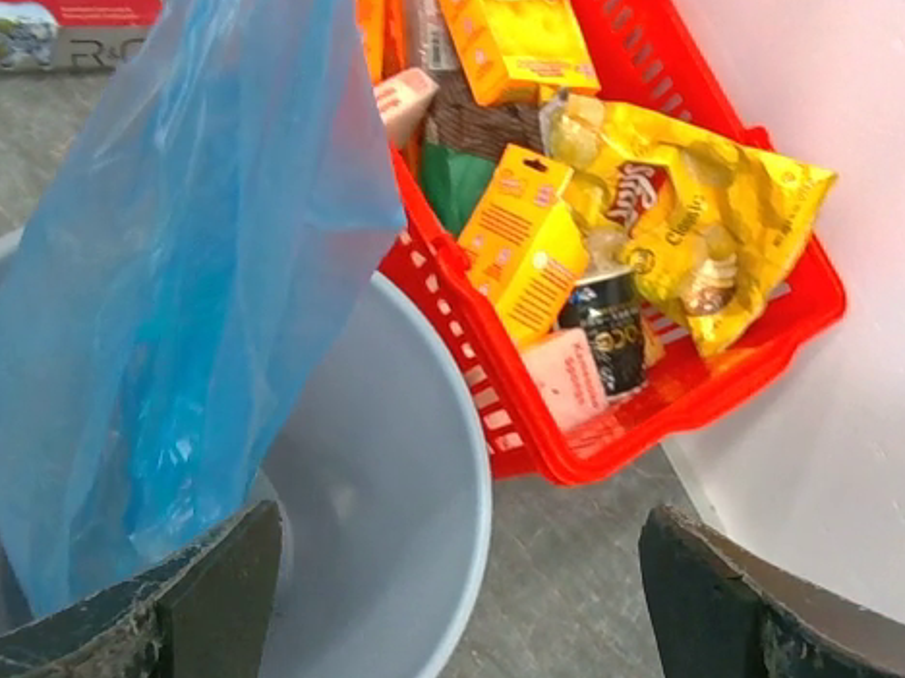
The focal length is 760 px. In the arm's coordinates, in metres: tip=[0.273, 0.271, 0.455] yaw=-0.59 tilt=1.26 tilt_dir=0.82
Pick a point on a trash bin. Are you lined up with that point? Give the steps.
Trash bin: at (379, 460)
Going straight down, the gripper lands at: (180, 650)
Error right in the image ~ 0.076 m
Error up in the image ~ 0.094 m
Image right, in the arm's axes = (cos(yaw), sin(yaw)) = (cos(-0.59), sin(-0.59)) = (0.831, -0.556)
Image up, in the arm's axes = (-sin(yaw), cos(yaw)) = (0.556, 0.831)
Move = error right * image right + error up * image up = 0.076 * (0.831, -0.556) + 0.094 * (0.556, 0.831) = (0.115, 0.036) m
Target = tip + move = (0.273, 0.271) + (0.115, 0.036) = (0.388, 0.307) m
Distance to move = sqrt(0.115**2 + 0.036**2) = 0.121 m
Lined up (within 0.02 m)? 0.121 >= 0.02, so no
